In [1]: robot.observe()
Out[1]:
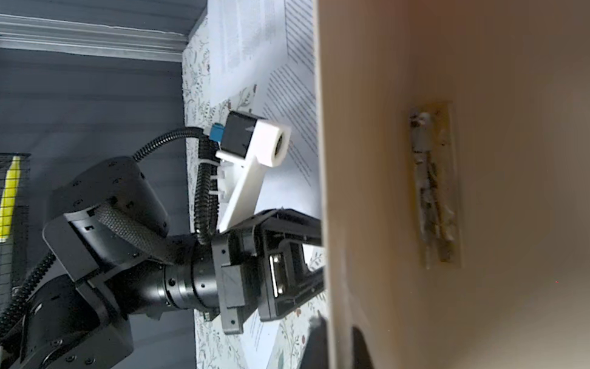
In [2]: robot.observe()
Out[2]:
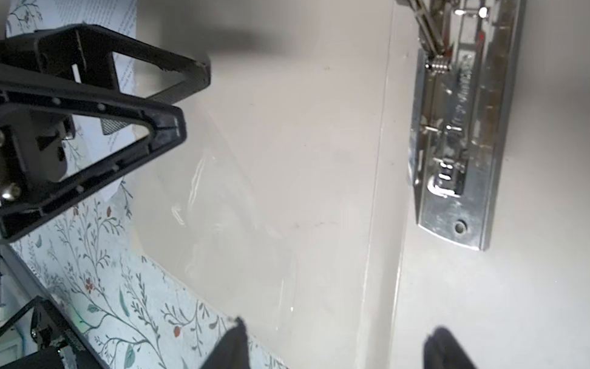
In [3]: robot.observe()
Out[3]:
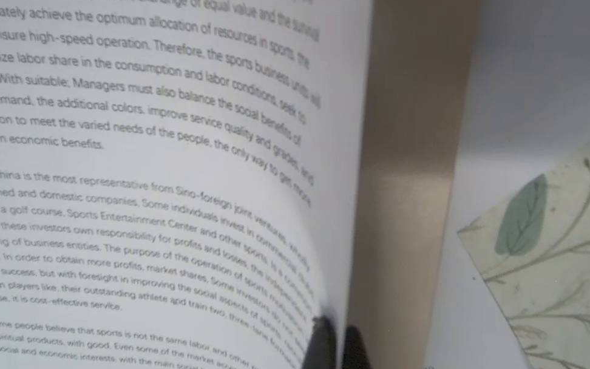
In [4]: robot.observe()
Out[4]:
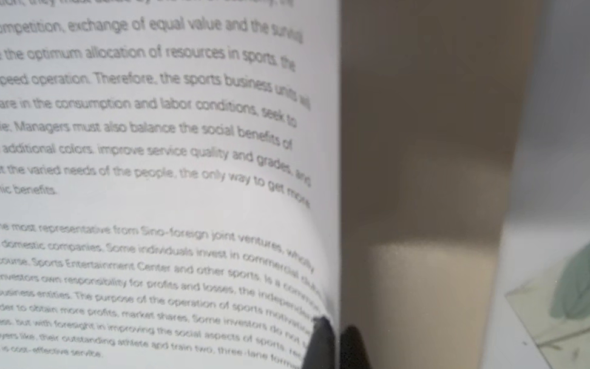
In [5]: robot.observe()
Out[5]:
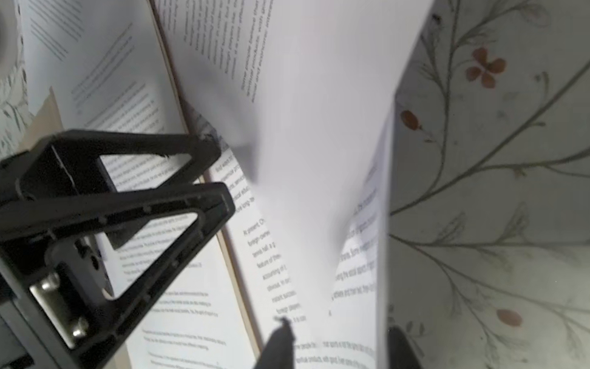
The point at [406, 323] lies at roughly 0.173 meters from the camera.
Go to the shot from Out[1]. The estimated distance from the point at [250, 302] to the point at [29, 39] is 0.757 meters.
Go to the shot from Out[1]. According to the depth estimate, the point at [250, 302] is 0.305 meters from the camera.
